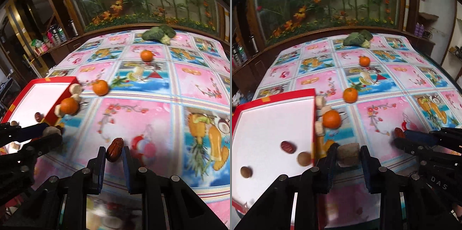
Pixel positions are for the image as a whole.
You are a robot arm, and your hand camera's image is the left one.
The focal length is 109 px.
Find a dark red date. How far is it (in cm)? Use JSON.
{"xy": [115, 149], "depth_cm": 12.5}
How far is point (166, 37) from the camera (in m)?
0.280
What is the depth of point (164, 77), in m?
0.200
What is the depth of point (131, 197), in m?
0.107
